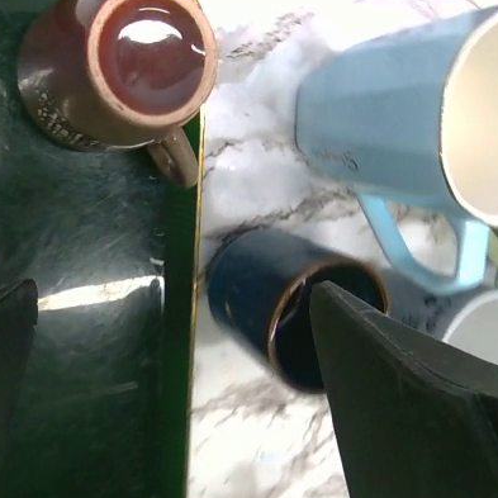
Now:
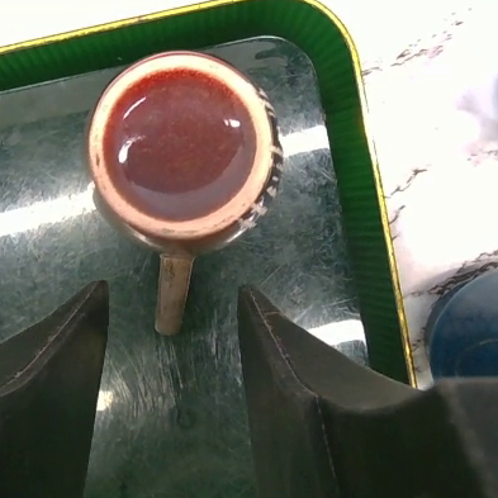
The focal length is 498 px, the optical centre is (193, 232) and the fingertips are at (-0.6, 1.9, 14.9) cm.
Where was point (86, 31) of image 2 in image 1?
out of view
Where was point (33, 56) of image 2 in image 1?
out of view
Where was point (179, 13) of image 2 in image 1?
out of view
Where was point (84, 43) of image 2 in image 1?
out of view
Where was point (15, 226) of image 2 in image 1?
out of view
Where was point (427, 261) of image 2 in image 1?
[220, 215]
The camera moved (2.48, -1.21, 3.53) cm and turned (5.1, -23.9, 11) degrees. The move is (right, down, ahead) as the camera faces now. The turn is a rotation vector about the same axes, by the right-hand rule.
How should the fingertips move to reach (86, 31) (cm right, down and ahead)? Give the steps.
Match in image 1: out of view, so can't triangulate
Estimated depth ≈ 17.5 cm
Right of the camera = (x - centre x) × depth / focal length = (86 - 193) × 17.5 / 498 = -3.8 cm
Down from the camera = (y - centre y) × depth / focal length = (31 - 232) × 17.5 / 498 = -7.1 cm
Offset = (right, down, depth) - fingertips = (-3.8, -7.1, 17.5) - (-0.6, 1.9, 14.9) = (-3.2, -9.0, 2.6) cm
Between the fingers? no
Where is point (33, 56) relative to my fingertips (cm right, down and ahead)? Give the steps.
Match in image 1: out of view, so can't triangulate
Estimated depth ≈ 18.2 cm
Right of the camera = (x - centre x) × depth / focal length = (33 - 193) × 18.2 / 498 = -5.8 cm
Down from the camera = (y - centre y) × depth / focal length = (56 - 232) × 18.2 / 498 = -6.4 cm
Offset = (right, down, depth) - fingertips = (-5.8, -6.4, 18.2) - (-0.6, 1.9, 14.9) = (-5.2, -8.3, 3.3) cm
Between the fingers? no
